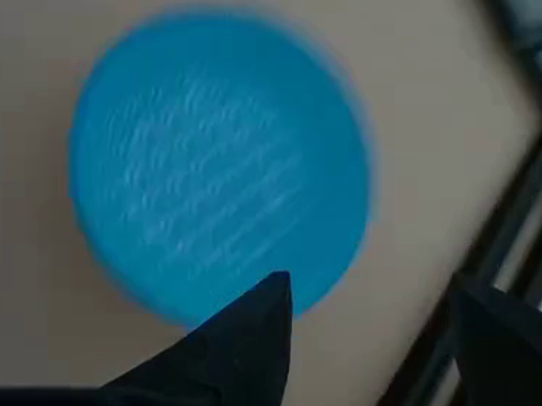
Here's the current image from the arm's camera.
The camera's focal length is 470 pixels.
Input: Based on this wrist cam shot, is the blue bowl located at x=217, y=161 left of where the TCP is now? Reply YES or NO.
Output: YES
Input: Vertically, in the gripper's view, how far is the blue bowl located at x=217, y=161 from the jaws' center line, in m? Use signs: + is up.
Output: +0.011
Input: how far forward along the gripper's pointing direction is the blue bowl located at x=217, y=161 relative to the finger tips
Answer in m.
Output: 0.071
